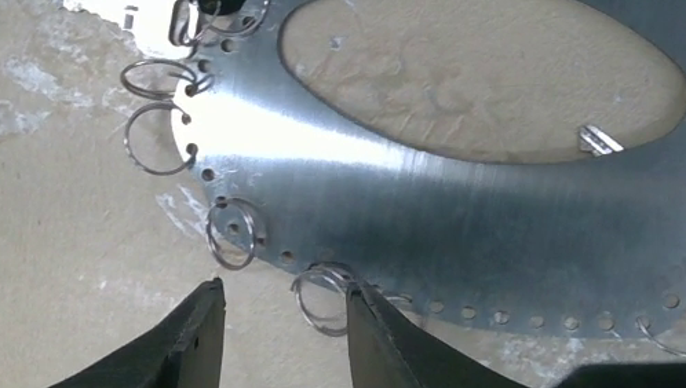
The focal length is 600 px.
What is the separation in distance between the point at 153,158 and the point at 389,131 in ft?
0.253

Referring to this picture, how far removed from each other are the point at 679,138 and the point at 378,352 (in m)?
0.124

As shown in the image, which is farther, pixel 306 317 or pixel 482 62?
pixel 306 317

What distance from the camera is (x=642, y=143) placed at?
176mm

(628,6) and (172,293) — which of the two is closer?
(628,6)

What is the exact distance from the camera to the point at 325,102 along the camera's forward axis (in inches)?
7.18

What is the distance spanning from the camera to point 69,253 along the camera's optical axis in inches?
7.98

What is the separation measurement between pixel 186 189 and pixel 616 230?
0.131 meters

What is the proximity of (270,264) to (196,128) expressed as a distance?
0.165 ft

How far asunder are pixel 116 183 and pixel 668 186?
0.169 meters

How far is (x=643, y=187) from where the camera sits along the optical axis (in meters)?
0.176

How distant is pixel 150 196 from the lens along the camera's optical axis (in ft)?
0.639

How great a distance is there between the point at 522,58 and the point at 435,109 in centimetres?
2.8

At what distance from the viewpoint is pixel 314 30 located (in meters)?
0.179

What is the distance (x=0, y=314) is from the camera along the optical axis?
0.692 ft

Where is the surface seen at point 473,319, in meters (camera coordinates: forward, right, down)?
(0.190, 0.040, 0.039)

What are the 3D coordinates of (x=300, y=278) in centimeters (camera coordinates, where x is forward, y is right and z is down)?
(19.5, -1.4, 2.7)

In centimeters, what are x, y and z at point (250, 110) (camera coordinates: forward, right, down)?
(18.5, -2.9, -2.6)

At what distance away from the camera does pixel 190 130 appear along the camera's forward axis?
18.8 cm

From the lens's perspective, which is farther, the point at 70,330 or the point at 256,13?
the point at 70,330

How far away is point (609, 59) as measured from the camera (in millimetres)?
172
